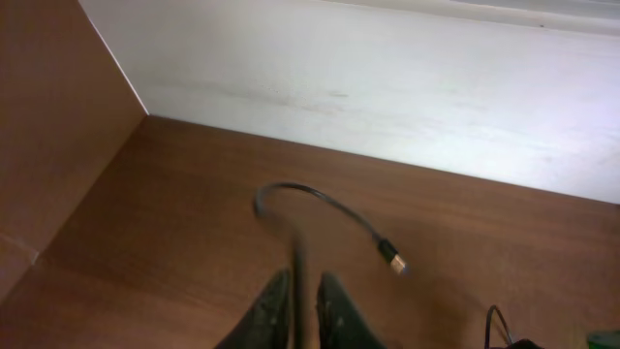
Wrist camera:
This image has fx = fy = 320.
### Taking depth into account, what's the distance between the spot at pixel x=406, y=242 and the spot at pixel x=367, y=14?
43.9 cm

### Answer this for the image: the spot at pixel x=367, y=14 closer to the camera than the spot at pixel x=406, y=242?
yes

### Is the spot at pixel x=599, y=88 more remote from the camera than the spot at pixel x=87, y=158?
no

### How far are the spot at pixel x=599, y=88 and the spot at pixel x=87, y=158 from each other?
100.2 cm

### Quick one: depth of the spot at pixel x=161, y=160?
77.6 cm

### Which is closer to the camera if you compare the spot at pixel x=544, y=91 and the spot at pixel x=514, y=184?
the spot at pixel x=544, y=91

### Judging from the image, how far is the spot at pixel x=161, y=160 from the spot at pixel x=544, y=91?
81.7 cm

